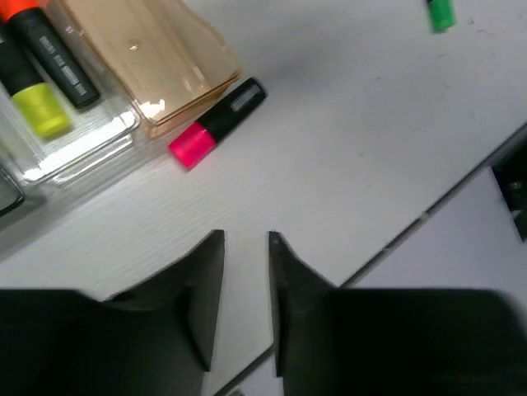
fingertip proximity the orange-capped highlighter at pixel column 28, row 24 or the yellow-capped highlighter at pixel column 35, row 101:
yellow-capped highlighter
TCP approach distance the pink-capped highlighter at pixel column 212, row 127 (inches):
5.7
